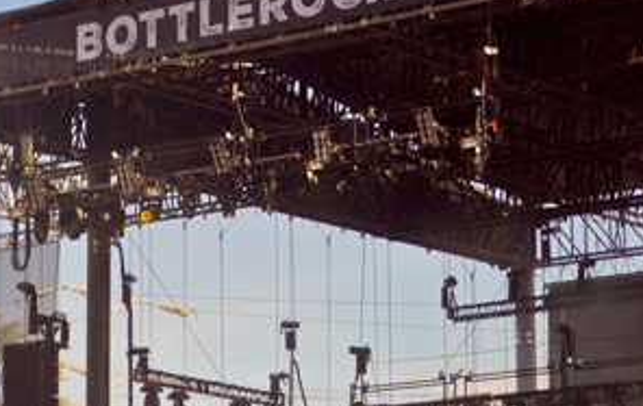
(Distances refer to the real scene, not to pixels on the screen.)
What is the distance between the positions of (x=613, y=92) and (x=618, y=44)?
205 centimetres

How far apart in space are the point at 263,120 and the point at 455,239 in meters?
8.68

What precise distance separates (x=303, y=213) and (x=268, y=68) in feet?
18.6

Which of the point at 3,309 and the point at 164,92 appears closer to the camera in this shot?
the point at 164,92

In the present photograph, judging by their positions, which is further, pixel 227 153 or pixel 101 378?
pixel 101 378

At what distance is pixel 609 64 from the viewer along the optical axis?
2448 centimetres

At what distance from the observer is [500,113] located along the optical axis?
2790 cm

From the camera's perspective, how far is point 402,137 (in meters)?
23.0

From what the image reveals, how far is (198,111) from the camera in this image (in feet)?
90.8

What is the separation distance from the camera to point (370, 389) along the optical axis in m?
34.3

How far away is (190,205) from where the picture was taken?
85.2 feet

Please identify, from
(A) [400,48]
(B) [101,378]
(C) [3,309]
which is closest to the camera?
(A) [400,48]

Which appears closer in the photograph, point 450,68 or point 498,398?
point 450,68

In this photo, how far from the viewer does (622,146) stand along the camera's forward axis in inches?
1123

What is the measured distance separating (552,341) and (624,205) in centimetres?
604

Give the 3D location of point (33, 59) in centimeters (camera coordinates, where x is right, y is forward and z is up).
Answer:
(-381, 2503, 190)

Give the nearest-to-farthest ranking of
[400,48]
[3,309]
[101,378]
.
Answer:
[400,48]
[101,378]
[3,309]

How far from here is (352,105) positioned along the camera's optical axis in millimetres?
27785

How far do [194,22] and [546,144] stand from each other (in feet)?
25.0

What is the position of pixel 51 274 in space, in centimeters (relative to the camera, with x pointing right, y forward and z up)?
(-481, 3353, -127)

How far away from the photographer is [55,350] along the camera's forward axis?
2544 centimetres

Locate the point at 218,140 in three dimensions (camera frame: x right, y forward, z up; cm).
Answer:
(-135, 2475, 82)

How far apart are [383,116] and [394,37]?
1131mm
